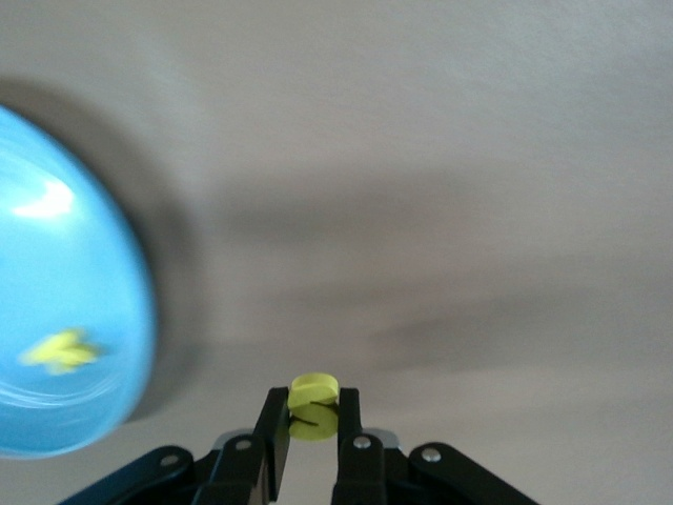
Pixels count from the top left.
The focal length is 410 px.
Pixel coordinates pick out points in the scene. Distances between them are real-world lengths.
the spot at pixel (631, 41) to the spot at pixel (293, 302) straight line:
0.167 m
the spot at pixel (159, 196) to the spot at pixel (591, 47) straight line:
0.186 m
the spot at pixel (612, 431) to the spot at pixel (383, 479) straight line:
0.154 m
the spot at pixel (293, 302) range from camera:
0.197 m
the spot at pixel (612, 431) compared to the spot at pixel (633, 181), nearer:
the spot at pixel (633, 181)
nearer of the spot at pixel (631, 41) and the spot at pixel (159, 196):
the spot at pixel (631, 41)
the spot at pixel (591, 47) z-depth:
0.144 m
